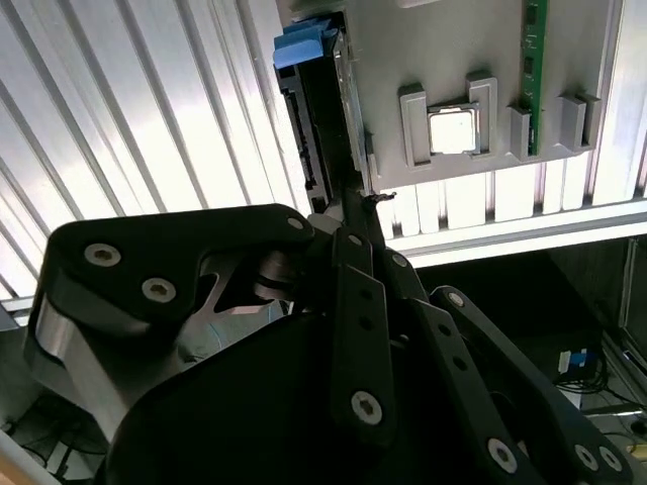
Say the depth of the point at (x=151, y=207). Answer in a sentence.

Looking through the camera, the point at (x=151, y=207) is about 35.2 centimetres away.

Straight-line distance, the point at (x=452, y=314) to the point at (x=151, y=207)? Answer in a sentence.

The point at (x=452, y=314) and the point at (x=151, y=207) are 30.9 centimetres apart.

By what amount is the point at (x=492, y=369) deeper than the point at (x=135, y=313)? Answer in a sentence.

From the viewpoint, the point at (x=492, y=369) is farther than the point at (x=135, y=313) by approximately 3.3 centimetres.

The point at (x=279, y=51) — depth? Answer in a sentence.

Relative to the camera, the point at (x=279, y=51) sits at a depth of 13.0 centimetres.

